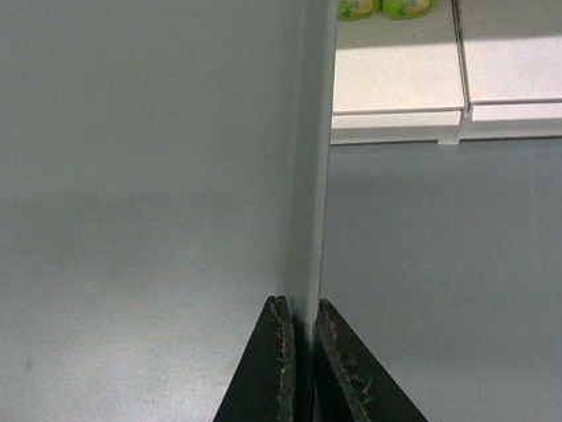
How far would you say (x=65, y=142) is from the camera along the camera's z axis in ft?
0.405

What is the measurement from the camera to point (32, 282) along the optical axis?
0.114m

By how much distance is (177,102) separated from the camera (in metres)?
0.122

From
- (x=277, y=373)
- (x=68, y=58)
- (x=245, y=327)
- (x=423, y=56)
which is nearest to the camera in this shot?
(x=277, y=373)

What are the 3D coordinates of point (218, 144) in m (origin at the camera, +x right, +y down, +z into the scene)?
(-0.014, -0.015, 0.118)

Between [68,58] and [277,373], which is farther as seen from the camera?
[68,58]

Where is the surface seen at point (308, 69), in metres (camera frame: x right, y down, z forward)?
(0.006, -0.032, 0.118)

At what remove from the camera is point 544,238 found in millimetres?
967

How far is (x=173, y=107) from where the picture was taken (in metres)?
0.122

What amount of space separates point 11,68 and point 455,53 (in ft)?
3.209

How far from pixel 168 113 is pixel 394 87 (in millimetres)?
903

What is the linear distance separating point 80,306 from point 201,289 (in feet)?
0.088

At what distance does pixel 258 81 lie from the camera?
12.1 centimetres

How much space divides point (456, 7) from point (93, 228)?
41.80 inches

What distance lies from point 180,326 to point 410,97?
0.925 meters

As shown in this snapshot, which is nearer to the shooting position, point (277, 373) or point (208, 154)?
point (277, 373)

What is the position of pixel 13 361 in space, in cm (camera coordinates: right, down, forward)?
(-5.7, 3.2, 11.0)

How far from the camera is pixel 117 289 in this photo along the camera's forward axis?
111mm

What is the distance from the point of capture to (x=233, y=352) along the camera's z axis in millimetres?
104

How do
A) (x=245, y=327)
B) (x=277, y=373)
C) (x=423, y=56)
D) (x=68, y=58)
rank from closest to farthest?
1. (x=277, y=373)
2. (x=245, y=327)
3. (x=68, y=58)
4. (x=423, y=56)

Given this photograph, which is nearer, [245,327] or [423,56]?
[245,327]

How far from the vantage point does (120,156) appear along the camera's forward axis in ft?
0.394

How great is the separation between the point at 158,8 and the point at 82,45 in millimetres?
21
